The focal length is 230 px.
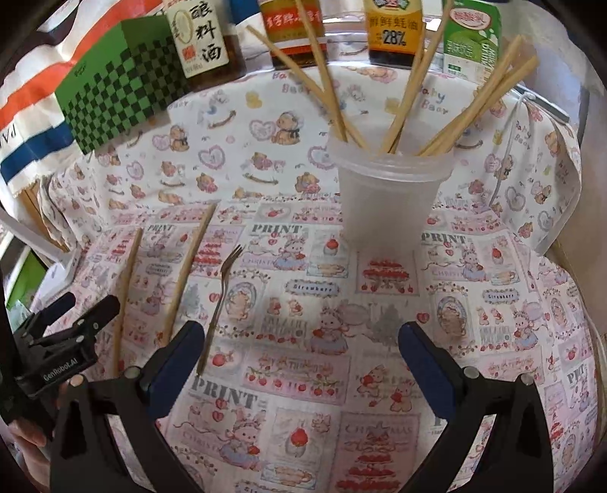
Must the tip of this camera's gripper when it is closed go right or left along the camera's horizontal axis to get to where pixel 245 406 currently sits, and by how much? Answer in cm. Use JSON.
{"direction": "left", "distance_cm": 3.9}

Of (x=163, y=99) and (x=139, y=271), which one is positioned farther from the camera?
(x=139, y=271)

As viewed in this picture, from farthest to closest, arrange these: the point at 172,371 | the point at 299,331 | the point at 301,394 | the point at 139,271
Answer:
the point at 139,271 → the point at 299,331 → the point at 301,394 → the point at 172,371

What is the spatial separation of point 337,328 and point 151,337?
0.165 metres

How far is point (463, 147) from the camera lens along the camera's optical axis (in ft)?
0.595

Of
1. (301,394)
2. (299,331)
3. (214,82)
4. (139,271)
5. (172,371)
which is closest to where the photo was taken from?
(172,371)

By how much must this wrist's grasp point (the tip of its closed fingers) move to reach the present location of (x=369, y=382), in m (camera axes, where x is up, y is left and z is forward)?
(-0.047, -0.043, 0.003)

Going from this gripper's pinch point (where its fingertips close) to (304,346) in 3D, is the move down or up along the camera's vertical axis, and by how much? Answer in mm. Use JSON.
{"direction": "down", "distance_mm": 28}

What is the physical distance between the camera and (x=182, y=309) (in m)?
0.188

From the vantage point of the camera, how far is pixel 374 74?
0.495ft

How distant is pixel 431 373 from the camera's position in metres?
0.070

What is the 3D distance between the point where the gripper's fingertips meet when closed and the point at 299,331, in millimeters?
40

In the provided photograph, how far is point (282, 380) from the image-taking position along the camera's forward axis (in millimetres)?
141

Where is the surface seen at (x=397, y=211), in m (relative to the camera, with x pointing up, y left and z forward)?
(0.031, -0.065, 0.148)

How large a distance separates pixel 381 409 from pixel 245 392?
3.63 inches

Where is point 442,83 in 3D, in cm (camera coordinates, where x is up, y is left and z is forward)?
(15.9, -13.0, 13.9)

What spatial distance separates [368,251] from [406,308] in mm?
61

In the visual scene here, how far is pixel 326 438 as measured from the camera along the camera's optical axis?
112 mm

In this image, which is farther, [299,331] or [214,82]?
[214,82]

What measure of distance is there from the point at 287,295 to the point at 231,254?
77 mm

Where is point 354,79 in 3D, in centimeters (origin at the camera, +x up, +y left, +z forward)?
(15.6, -4.6, 15.8)

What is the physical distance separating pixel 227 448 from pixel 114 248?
0.317m

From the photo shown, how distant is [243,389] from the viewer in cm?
13.9

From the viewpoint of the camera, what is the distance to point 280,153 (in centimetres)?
23.2

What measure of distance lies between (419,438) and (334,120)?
22.9 centimetres

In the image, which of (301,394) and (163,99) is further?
(163,99)

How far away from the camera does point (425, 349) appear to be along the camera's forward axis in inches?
3.06
